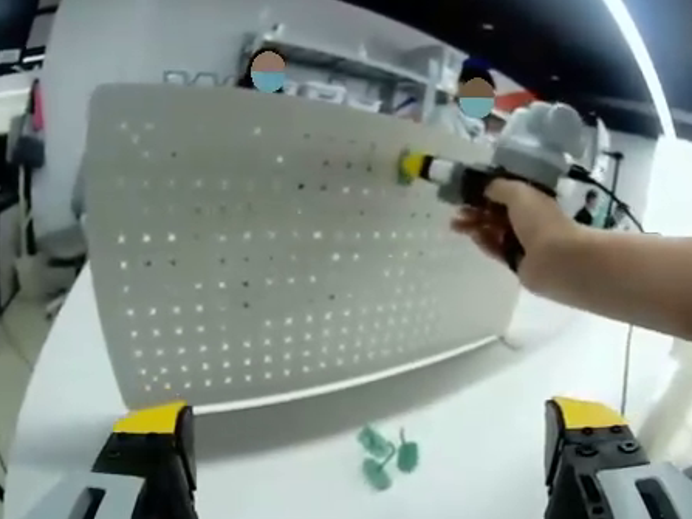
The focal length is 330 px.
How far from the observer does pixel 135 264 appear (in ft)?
0.89

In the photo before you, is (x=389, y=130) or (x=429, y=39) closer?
(x=389, y=130)

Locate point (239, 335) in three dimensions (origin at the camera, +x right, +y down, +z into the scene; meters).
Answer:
(-0.120, 0.085, 0.351)

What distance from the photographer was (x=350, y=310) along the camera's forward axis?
0.41 m

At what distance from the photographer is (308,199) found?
334 millimetres

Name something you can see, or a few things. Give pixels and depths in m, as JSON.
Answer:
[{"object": "white table", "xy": [268, 477], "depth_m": 0.291}, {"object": "white pegboard mounting plate", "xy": [268, 261], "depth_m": 0.337}]

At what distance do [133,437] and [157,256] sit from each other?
244 mm

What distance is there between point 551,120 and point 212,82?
105.94 inches

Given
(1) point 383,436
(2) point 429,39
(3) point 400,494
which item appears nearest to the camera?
(3) point 400,494

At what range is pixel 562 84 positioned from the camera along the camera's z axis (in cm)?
322.1

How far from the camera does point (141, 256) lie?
0.27 metres

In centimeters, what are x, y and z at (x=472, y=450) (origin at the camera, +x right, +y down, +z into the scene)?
(15.9, 24.7, 35.1)

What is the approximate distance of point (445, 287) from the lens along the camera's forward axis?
0.49 m

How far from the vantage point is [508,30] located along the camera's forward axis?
96.24 inches

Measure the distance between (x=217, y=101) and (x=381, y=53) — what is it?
10.330ft

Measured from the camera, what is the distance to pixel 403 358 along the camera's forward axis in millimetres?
501

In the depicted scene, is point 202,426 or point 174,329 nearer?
point 174,329

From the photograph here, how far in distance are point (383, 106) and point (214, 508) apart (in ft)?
10.55
